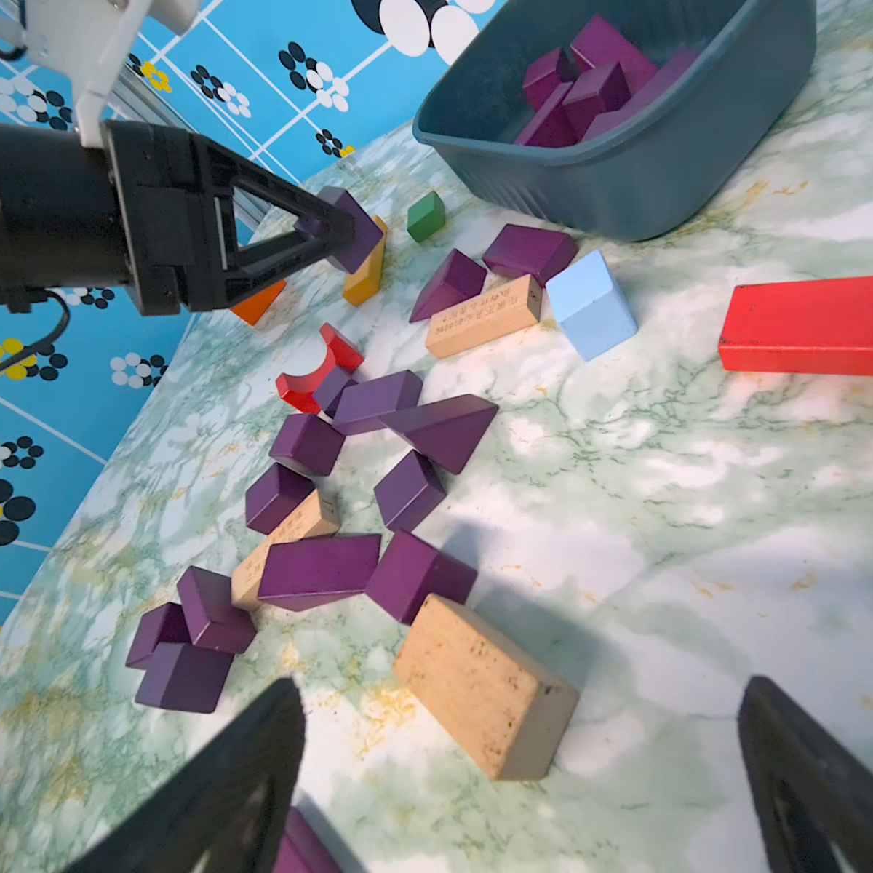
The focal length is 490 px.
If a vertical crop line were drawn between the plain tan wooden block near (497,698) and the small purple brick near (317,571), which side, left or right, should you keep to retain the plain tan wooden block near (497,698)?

Right.

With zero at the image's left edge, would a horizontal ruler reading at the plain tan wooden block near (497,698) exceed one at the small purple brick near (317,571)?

Yes.

